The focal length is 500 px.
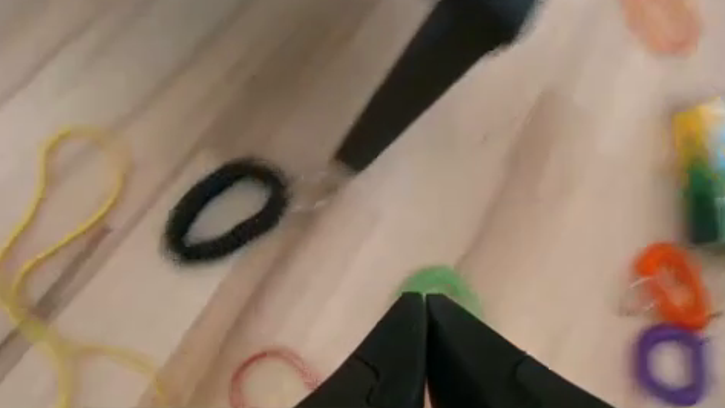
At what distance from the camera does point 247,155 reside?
236 mm

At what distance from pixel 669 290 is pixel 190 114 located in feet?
0.951

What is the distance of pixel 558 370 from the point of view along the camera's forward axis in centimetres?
25.6

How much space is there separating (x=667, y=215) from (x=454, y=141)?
6.20 inches

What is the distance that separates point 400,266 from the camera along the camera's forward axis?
0.245 metres

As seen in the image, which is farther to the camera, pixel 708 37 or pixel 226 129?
pixel 708 37

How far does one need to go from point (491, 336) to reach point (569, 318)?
21.5 cm

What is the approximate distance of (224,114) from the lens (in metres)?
0.238

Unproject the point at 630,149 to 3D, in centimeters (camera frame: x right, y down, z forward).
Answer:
(17.5, -3.5, 31.8)

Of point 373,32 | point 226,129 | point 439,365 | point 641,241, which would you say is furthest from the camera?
point 641,241

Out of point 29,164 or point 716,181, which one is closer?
point 29,164

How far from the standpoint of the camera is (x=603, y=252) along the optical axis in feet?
0.946

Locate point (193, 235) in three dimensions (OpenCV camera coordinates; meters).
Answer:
(-0.073, 0.014, 0.217)

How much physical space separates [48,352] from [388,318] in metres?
0.163

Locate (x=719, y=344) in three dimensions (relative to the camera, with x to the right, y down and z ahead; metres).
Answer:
(0.226, 0.089, 0.298)

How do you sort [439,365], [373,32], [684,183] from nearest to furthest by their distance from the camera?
[439,365], [373,32], [684,183]

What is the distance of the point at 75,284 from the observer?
0.199 meters

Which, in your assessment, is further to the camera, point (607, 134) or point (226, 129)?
point (607, 134)

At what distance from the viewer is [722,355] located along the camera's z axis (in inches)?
11.69

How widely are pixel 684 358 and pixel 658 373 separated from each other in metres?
0.024

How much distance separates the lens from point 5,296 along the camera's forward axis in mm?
190

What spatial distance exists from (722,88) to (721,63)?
2.2 cm

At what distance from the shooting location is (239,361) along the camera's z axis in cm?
20.9
